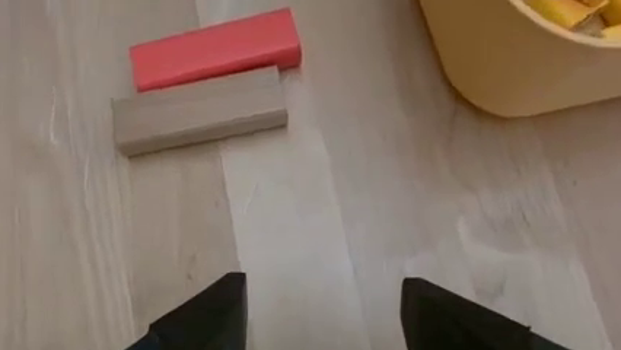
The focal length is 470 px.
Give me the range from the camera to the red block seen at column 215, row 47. The depth is 217 mm.
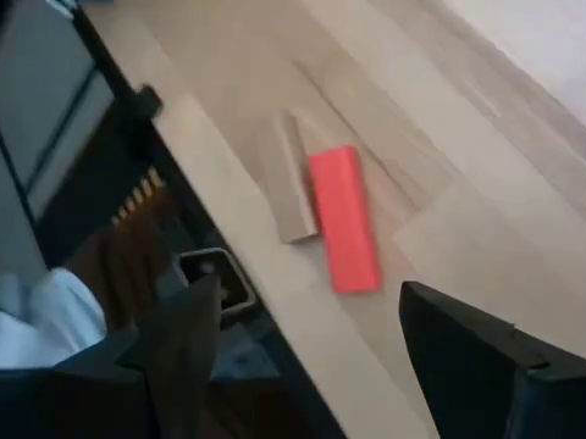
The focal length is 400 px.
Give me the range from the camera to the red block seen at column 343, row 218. The depth is 212 mm.
